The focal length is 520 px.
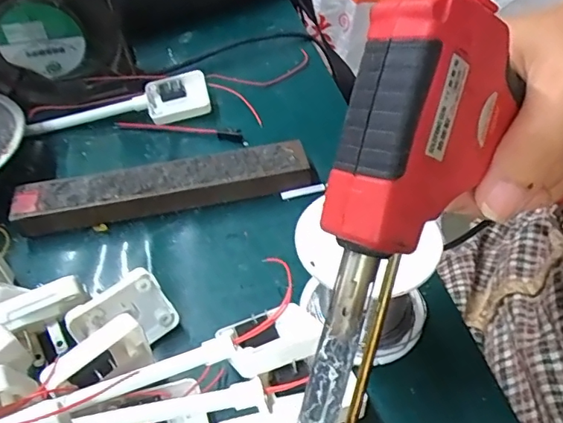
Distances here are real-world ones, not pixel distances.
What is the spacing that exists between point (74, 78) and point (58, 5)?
0.189 ft

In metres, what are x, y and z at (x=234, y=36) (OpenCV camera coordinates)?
(-0.043, -0.158, 0.471)

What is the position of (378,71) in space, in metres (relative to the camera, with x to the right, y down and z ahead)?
(0.030, -0.044, 0.163)

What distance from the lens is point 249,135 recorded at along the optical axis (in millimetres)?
392

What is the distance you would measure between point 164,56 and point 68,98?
0.342 feet

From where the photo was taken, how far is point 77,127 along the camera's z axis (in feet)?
1.340

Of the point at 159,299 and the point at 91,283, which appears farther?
the point at 91,283

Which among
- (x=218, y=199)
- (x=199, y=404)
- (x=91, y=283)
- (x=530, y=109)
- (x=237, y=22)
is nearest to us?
(x=530, y=109)

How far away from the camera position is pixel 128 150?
0.394 meters

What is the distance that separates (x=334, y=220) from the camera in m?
0.169

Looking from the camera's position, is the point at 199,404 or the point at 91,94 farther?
the point at 91,94

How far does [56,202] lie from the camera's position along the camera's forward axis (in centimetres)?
32.8

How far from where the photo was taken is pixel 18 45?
38.5 centimetres

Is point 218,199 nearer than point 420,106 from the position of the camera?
No

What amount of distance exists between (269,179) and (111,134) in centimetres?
14.7

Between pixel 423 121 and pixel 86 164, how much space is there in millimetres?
295

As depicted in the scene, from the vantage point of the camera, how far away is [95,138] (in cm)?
40.8

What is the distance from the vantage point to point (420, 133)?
0.521 feet

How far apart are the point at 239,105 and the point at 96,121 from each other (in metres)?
0.113

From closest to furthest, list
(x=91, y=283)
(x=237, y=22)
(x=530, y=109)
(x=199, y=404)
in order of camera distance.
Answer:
(x=530, y=109)
(x=199, y=404)
(x=91, y=283)
(x=237, y=22)

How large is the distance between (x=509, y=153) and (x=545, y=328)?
0.151 m

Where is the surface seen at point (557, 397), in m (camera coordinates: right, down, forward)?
(0.139, 0.094, 0.263)

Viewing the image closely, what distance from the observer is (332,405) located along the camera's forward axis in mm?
173
